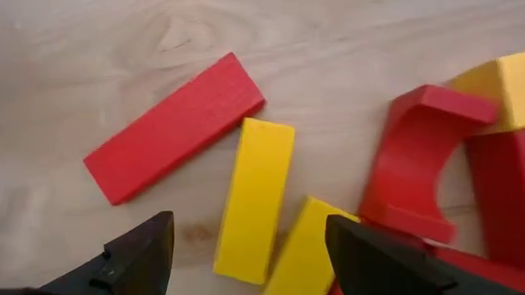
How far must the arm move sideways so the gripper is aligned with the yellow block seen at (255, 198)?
Right: 5 mm.
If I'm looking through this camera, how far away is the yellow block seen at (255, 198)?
About 145 mm.
